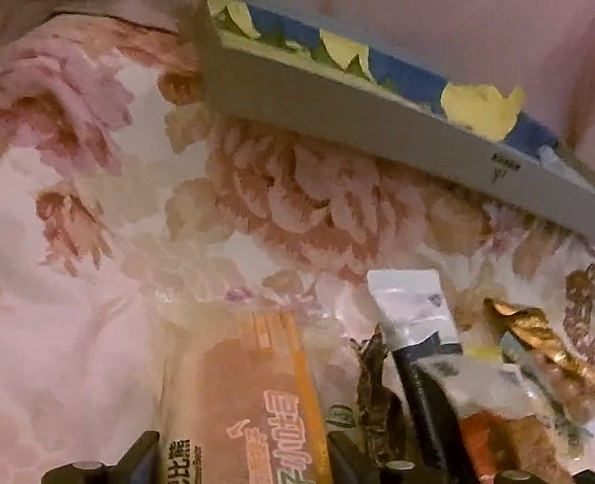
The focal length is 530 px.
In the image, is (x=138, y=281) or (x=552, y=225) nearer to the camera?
(x=138, y=281)

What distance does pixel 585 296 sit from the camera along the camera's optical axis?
0.419m

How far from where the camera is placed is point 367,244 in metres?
0.341

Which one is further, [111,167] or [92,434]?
[111,167]

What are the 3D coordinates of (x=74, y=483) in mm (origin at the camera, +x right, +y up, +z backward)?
(-40, -43, -82)

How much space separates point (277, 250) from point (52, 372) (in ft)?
0.516

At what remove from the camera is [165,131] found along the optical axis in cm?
30.4

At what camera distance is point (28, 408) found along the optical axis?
17.6cm

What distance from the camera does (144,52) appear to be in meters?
0.317

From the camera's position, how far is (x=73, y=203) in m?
0.262

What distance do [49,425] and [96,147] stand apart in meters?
0.164

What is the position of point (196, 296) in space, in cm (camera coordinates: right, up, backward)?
(-5.2, -2.8, -26.8)

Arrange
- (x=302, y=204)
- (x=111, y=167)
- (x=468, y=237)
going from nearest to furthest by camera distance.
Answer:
(x=111, y=167) → (x=302, y=204) → (x=468, y=237)

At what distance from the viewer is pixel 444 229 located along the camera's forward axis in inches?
14.02

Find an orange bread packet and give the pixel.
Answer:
(239, 388)

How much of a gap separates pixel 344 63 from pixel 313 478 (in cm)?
44.6

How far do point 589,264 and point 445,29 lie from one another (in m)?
0.311

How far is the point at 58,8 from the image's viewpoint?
37.9 cm
